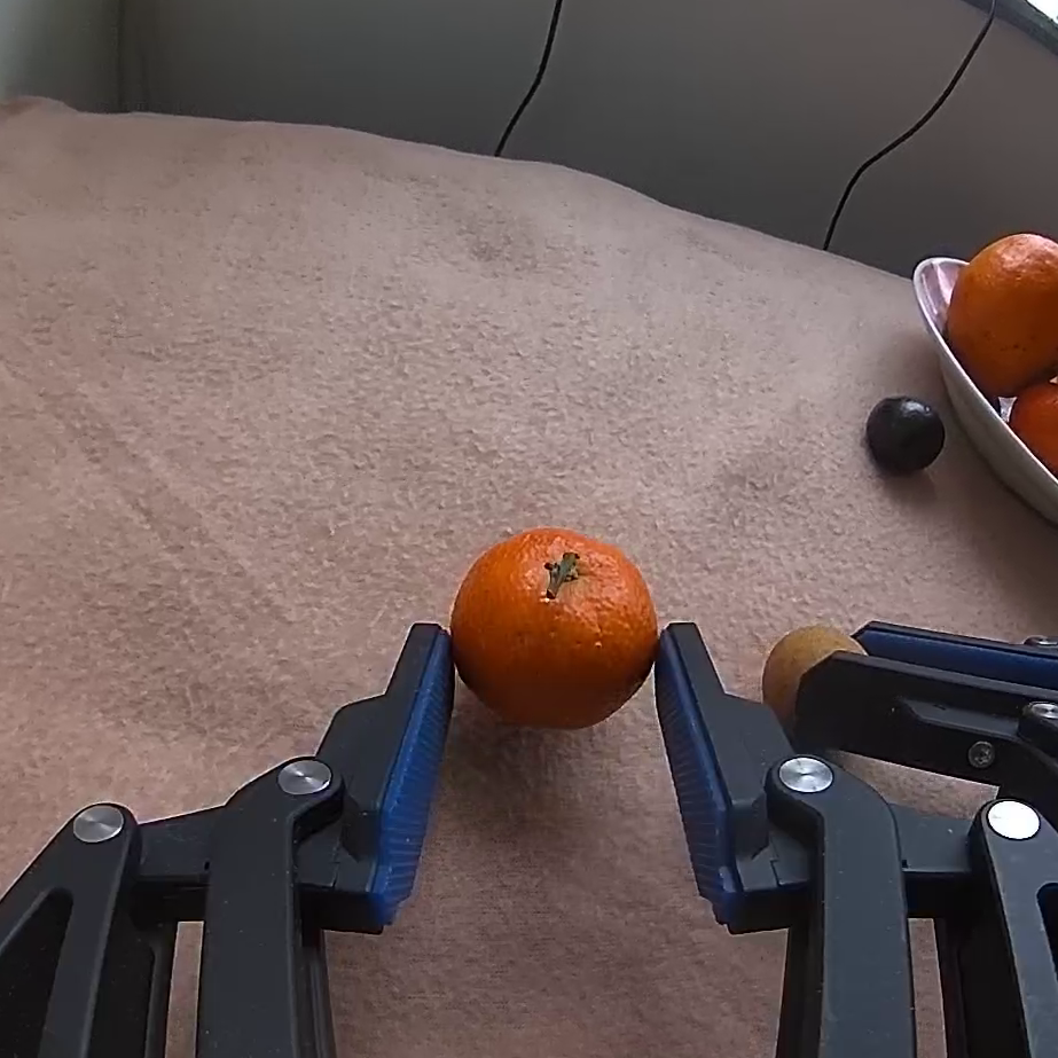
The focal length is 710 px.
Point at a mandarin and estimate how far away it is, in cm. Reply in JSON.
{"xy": [555, 626], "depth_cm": 11.0}
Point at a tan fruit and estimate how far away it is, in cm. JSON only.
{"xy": [805, 660], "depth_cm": 13.6}
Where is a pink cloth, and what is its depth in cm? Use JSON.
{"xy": [169, 389], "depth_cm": 15.9}
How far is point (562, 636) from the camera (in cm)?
10.9
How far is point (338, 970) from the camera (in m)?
0.089
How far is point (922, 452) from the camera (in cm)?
21.4
